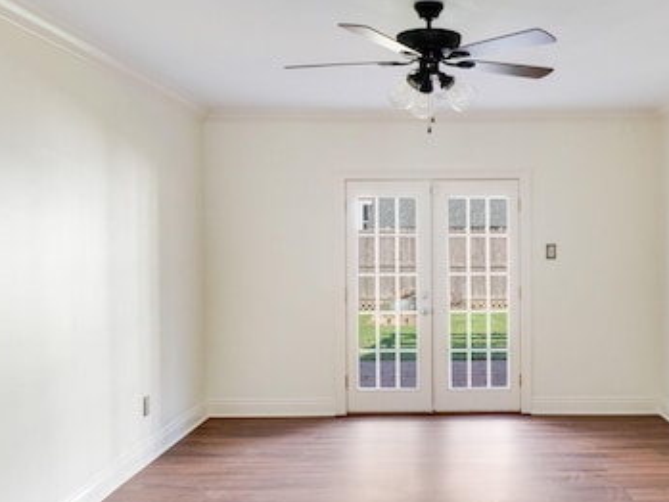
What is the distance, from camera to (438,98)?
2.99m

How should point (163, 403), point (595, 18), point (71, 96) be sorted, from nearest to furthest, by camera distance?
point (595, 18)
point (71, 96)
point (163, 403)

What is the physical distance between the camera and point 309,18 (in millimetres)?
3075

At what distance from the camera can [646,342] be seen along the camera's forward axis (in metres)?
4.85

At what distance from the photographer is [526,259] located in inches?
198

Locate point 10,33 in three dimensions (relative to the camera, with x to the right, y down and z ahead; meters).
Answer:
(-1.40, -0.96, 3.12)

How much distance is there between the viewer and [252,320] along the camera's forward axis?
5331 millimetres

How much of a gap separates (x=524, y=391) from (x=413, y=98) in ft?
10.3

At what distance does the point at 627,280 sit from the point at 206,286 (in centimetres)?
348

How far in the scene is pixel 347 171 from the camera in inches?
207

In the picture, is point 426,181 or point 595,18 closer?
point 595,18

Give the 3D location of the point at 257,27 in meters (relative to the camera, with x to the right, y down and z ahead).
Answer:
(-0.36, -1.10, 3.26)

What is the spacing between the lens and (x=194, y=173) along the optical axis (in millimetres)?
5212

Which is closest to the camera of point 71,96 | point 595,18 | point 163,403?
point 595,18

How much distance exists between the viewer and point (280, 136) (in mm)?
5335

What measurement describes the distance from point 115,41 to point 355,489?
2777 mm

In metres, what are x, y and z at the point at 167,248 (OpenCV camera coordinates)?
(-1.14, -0.01, 4.71)

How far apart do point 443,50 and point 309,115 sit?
2.51m

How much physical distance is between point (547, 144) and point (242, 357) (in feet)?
10.1

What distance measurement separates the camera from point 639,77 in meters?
3.88

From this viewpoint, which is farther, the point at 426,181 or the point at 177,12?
the point at 426,181

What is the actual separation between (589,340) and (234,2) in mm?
3712

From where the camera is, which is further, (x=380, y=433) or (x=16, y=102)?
(x=380, y=433)
